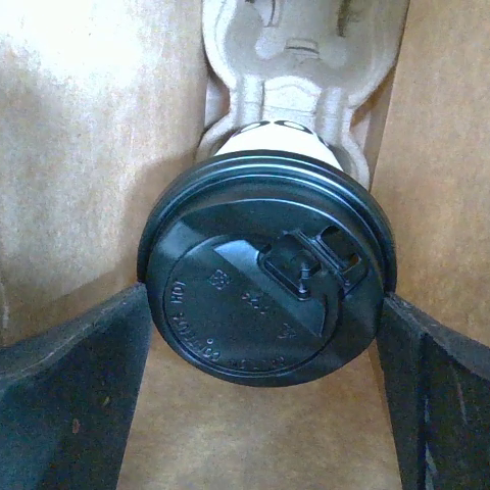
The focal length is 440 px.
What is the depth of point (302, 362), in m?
0.148
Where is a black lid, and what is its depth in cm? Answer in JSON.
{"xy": [267, 260], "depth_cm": 13.1}
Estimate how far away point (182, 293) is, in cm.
13.8
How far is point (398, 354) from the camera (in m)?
0.114
